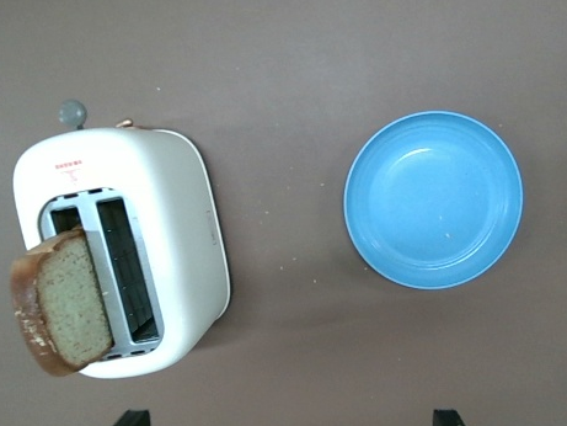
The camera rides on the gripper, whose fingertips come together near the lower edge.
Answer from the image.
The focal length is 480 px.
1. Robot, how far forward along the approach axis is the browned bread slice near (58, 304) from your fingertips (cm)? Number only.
20.0
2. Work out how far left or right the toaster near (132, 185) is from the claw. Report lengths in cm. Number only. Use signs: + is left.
15.1
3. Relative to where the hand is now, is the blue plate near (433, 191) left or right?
right
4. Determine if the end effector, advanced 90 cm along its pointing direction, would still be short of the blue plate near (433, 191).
No.
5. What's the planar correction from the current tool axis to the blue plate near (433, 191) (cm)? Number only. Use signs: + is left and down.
-13.5, -8.3
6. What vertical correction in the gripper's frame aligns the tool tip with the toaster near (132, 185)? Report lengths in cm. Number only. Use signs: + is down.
-8.6
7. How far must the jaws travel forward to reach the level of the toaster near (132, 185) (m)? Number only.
0.242
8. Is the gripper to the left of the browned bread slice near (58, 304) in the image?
No.
